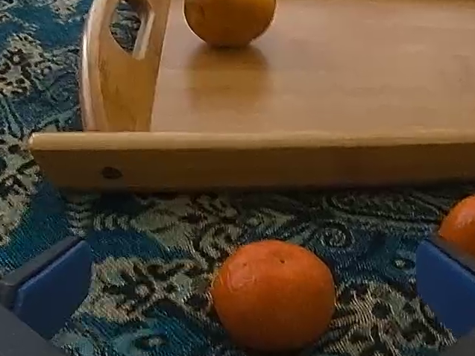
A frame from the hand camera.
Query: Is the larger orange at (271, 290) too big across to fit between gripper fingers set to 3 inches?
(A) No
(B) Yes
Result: A
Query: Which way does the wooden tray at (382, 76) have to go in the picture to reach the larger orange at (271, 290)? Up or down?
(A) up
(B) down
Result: B
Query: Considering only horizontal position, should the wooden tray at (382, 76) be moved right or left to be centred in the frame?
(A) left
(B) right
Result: A
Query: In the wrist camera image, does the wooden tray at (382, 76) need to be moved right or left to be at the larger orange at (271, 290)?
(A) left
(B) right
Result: A
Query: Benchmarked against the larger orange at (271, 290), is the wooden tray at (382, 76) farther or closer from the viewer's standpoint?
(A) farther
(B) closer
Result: A
